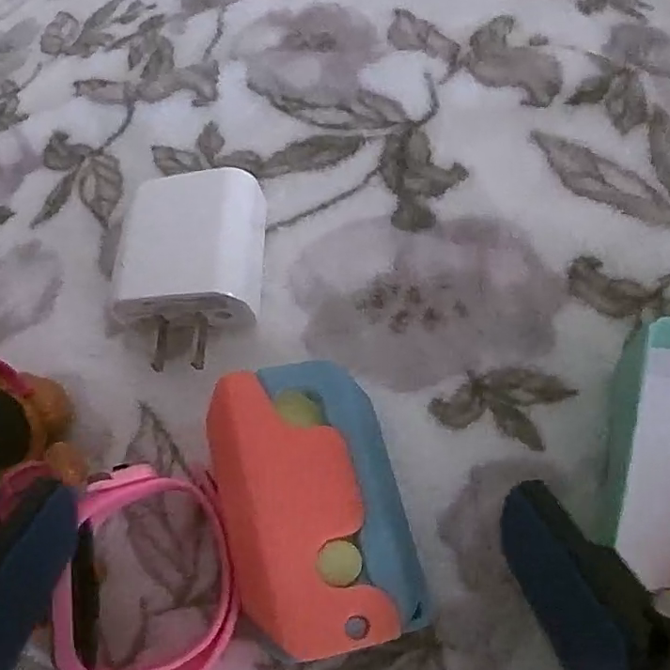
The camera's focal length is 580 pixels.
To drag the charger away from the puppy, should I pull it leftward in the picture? no
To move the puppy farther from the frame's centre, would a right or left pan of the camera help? right
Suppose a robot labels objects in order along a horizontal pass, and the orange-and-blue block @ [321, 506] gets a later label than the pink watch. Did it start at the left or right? left
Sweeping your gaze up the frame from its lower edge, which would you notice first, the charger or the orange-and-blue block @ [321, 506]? the orange-and-blue block
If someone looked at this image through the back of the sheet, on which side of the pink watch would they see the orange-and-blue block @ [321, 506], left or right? left
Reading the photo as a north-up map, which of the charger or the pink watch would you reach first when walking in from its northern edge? the charger
